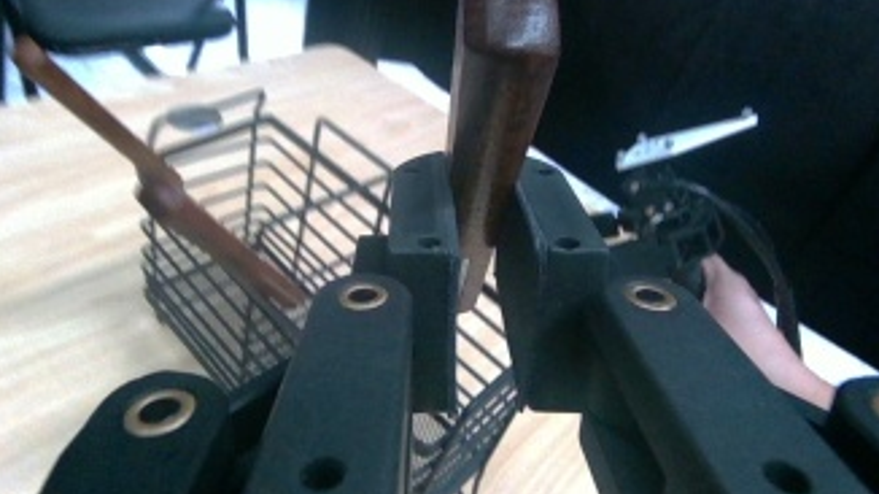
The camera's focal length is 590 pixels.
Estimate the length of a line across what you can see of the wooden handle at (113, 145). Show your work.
Real span ≈ 13.6 cm
Edge pixels: (15, 53), (284, 306)
Span in pixels = √((284 - 15)² + (306 - 53)²) = 369 px
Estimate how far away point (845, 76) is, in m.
1.060
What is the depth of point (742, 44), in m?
1.164
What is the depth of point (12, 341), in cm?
32.8
